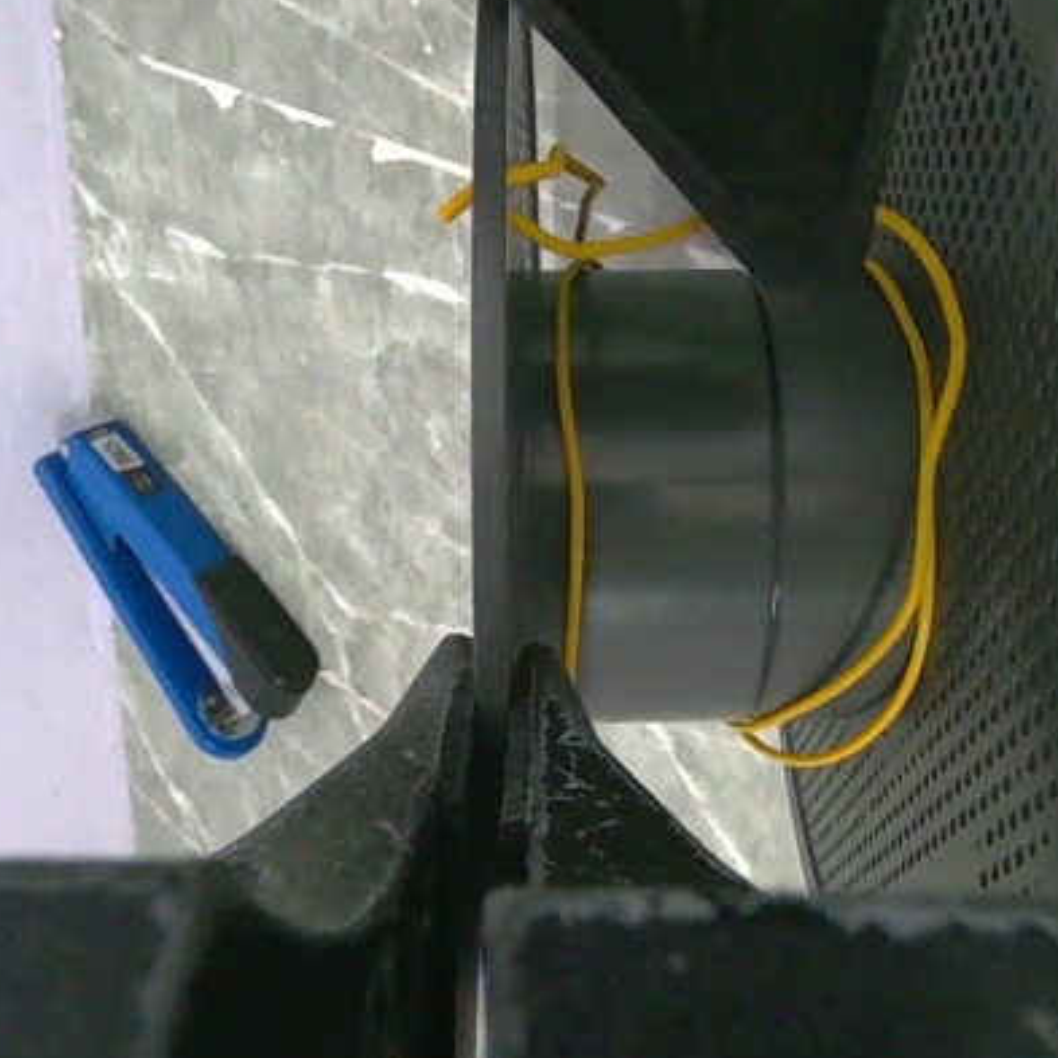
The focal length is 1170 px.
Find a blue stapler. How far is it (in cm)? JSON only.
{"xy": [214, 631], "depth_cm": 47.0}
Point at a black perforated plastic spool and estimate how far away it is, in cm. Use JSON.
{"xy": [975, 806], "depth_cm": 15.2}
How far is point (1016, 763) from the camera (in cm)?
14.1
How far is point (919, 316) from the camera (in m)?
0.172
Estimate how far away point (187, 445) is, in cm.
47.9
